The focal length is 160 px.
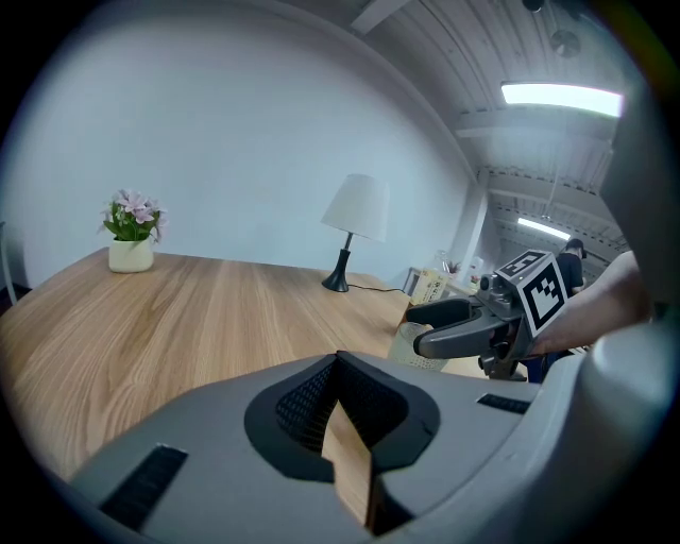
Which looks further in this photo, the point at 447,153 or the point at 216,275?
the point at 447,153

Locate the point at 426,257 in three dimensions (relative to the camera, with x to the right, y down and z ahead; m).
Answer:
(1.264, -0.162, 2.139)

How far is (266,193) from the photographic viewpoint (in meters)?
0.94

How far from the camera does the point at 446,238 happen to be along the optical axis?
228.9 centimetres

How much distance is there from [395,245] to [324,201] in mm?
965

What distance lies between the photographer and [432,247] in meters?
2.14

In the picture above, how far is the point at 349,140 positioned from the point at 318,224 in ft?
2.32

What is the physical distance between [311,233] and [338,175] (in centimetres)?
48.9

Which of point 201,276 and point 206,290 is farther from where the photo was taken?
point 201,276

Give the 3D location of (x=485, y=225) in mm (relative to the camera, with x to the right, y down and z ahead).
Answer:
(3603, -1065, 3072)

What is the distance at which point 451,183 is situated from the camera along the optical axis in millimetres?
1861

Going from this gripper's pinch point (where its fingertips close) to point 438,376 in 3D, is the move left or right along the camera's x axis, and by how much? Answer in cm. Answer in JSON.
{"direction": "right", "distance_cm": 4.1}

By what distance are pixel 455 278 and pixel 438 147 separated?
6.535ft

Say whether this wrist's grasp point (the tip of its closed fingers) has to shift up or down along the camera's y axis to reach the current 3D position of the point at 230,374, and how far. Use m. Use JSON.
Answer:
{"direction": "down", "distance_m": 0.082}

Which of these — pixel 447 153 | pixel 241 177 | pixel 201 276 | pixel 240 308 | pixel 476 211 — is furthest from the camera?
pixel 476 211

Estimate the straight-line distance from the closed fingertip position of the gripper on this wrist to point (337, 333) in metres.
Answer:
0.22

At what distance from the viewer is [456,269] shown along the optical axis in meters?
2.05

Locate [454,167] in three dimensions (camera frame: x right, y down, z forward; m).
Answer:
(1.662, -1.466, 1.785)

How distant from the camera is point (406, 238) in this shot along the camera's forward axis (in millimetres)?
1762

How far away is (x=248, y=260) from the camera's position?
3.423ft

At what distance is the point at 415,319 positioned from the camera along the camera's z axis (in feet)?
0.76

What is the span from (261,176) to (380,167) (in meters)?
0.99

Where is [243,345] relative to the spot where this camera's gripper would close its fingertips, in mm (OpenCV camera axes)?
(-155, 66, 103)

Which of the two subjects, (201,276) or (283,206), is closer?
(201,276)

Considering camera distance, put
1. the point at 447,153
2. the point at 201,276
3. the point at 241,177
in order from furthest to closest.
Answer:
the point at 447,153 → the point at 241,177 → the point at 201,276

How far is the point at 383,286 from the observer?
744 millimetres

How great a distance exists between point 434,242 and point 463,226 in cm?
95.5
